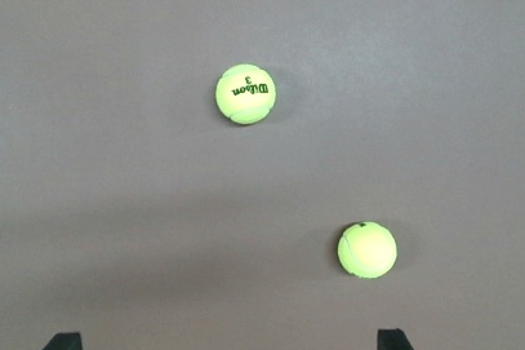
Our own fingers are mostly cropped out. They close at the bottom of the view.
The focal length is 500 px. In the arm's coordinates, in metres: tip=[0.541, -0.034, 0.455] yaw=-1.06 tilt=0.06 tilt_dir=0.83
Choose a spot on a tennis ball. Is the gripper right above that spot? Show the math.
Tennis ball: at (244, 93)
Spot straight below the gripper: (258, 182)
Gap right in the image: about -0.012 m
Gap up in the image: about 0.107 m
Image right, in the arm's axes = (cos(yaw), sin(yaw)) = (cos(-1.06), sin(-1.06)) = (0.489, -0.872)
Image up, in the arm's axes = (-sin(yaw), cos(yaw)) = (0.872, 0.489)
Move = gap right * image right + gap up * image up = -0.012 * (0.489, -0.872) + 0.107 * (0.872, 0.489) = (0.087, 0.063) m
Goal = tip + move = (0.541, -0.034) + (0.087, 0.063) = (0.628, 0.029) m
Length of the move = sqrt(0.087^2 + 0.063^2) = 0.107 m
Lined up (within 0.02 m)? 0.107 >= 0.02, so no
